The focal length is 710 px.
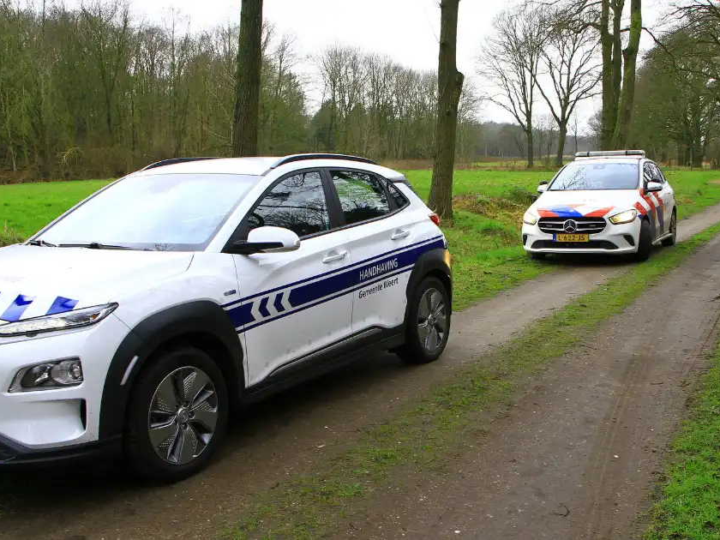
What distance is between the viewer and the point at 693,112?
54.2 m

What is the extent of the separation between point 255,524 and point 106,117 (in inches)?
1828

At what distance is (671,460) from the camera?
4.01 meters

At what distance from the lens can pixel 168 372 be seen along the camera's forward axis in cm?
374

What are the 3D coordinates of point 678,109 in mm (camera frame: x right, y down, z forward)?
(25142, -12695, 54641)

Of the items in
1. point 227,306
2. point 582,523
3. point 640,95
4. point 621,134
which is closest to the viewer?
point 582,523

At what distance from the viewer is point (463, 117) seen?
63757 millimetres

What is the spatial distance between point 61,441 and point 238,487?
0.95m

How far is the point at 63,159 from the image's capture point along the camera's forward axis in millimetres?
41589

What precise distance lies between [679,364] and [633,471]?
2377mm

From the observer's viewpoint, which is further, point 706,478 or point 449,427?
point 449,427

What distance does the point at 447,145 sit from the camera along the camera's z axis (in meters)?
15.2

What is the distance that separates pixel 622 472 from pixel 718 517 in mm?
646

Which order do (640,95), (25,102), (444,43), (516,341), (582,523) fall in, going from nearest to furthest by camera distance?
(582,523)
(516,341)
(444,43)
(25,102)
(640,95)

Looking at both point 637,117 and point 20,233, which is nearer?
point 20,233

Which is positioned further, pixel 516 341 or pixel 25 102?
pixel 25 102

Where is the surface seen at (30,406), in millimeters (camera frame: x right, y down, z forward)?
(-1524, 633, 3344)

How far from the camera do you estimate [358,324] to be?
17.4ft

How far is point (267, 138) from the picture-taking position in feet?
150

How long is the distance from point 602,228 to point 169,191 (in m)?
8.28

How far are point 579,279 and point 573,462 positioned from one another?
6.69 metres

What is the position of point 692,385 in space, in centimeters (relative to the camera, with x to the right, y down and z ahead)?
(257, 89, 534)

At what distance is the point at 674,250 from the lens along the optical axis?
13220 mm
